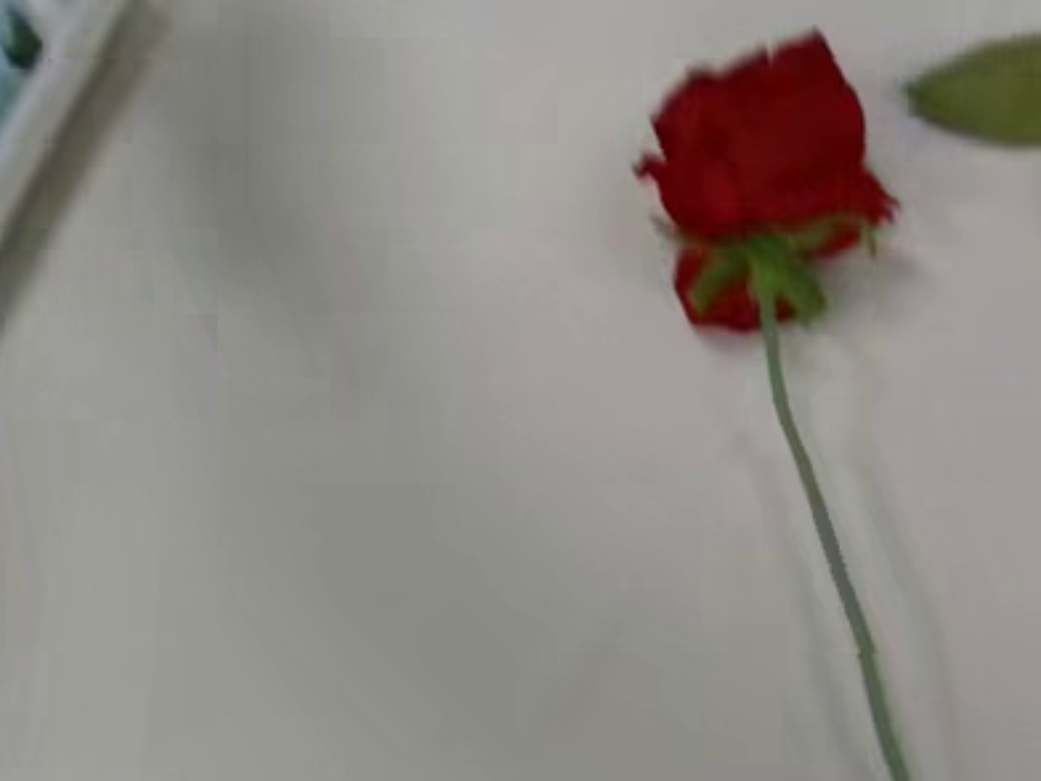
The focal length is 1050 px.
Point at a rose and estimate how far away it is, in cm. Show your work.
Position in the image: (787, 144)
Endpoints: (672, 218), (863, 152)
Span in pixels = √((863 - 672)² + (218 - 152)²) = 202 px
Actual span ≈ 6.7 cm
Distance = focal length × actual span / span in pixels = 1050 × 6.7 / 202 = 34.8 cm
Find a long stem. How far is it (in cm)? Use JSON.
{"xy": [875, 692], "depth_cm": 35.7}
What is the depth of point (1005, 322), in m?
0.36
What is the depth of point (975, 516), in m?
0.35
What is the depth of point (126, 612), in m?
0.53
